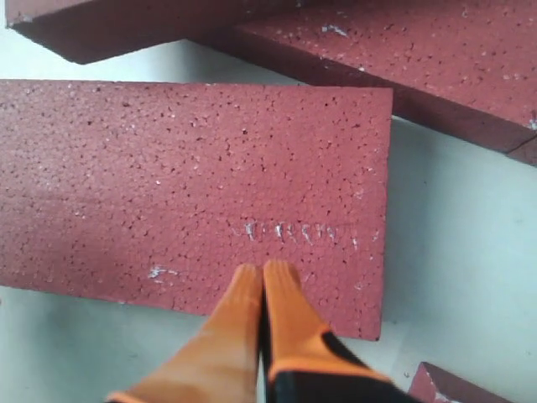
**does the brick at (140,189) fall within 8.3 cm of gripper tips
True or false?**
false

